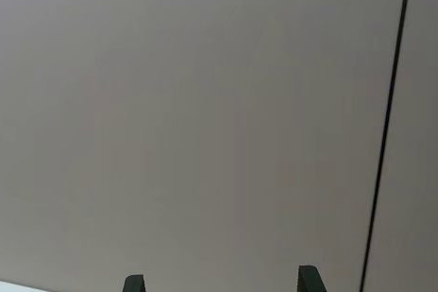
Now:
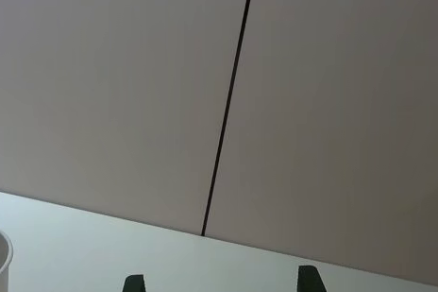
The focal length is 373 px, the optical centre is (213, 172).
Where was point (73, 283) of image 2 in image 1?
out of view
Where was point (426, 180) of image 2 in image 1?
out of view
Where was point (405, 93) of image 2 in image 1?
out of view
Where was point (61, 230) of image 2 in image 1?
out of view
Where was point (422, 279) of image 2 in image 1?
out of view
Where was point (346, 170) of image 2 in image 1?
out of view
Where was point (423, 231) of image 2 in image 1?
out of view
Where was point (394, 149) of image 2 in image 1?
out of view
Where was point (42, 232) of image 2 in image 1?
out of view
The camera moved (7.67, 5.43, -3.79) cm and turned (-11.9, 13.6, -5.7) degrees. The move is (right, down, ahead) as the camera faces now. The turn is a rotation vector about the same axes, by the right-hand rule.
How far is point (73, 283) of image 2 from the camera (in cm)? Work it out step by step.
Match in image 1: out of view, so can't triangulate
Depth ≈ 40.7 cm
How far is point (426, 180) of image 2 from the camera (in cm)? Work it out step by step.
Match in image 1: out of view, so can't triangulate
Depth ≈ 44.0 cm
